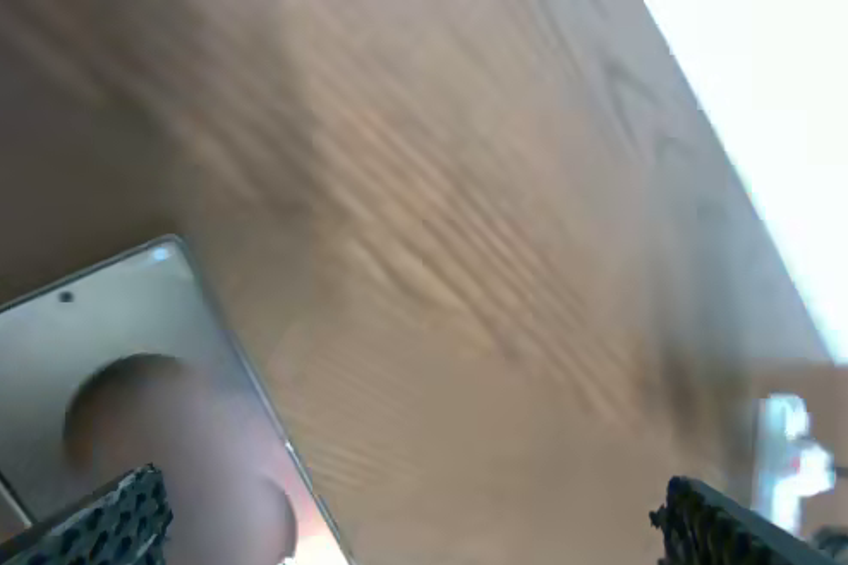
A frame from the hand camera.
the phone side relative to gripper (left/right): left
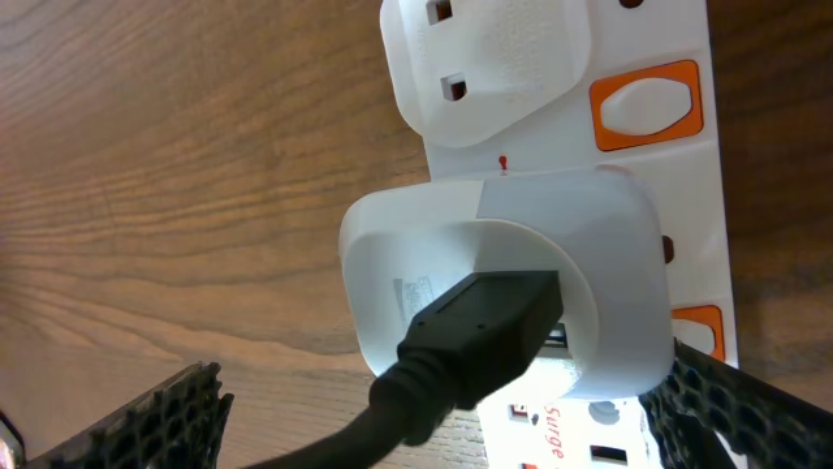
the white plug @ (x=490, y=56) side relative to gripper (left/right): right
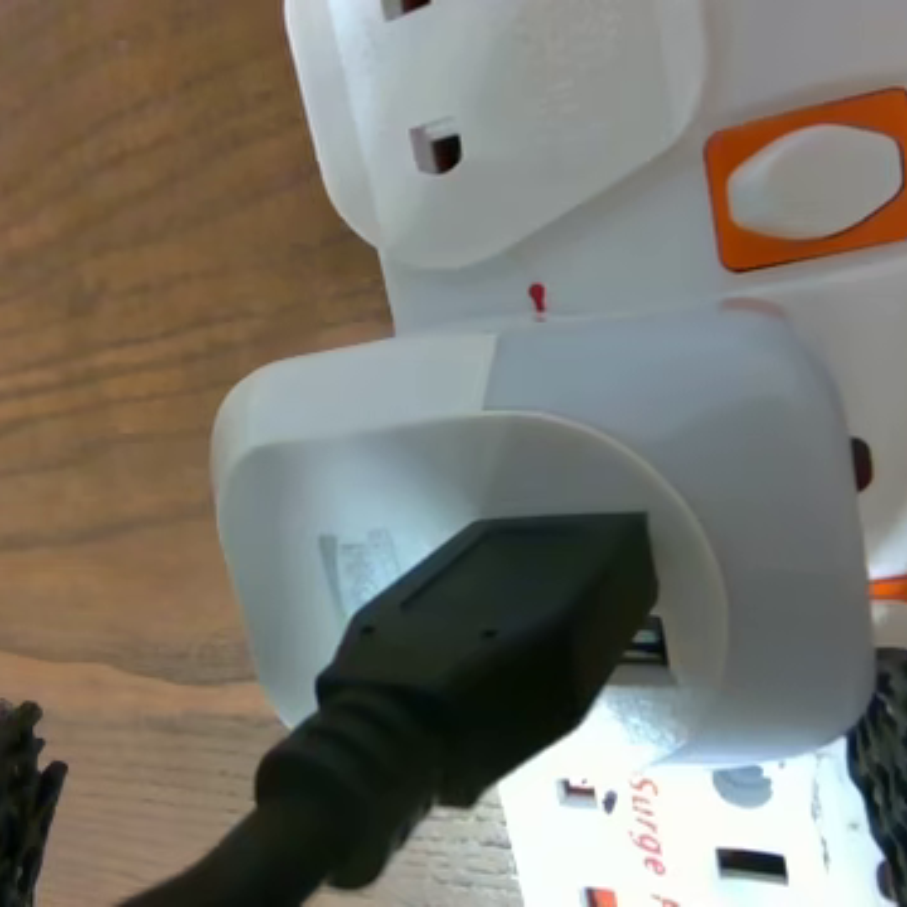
the power strip @ (x=815, y=122) side relative to gripper (left/right): right
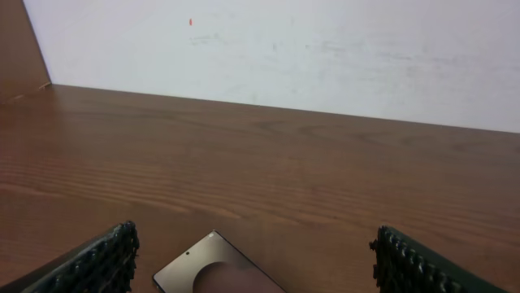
the phone side relative to gripper (left/right): left
